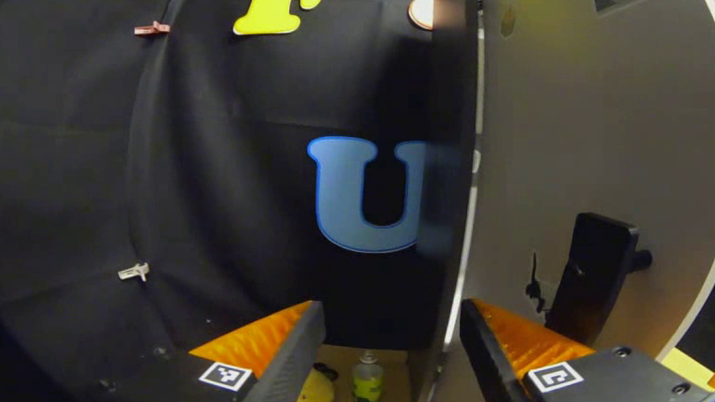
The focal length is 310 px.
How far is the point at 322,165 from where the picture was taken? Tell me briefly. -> Around 67.5 cm.
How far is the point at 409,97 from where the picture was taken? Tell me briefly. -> Around 63.8 cm.
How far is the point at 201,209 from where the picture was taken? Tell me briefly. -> Around 67.6 cm.
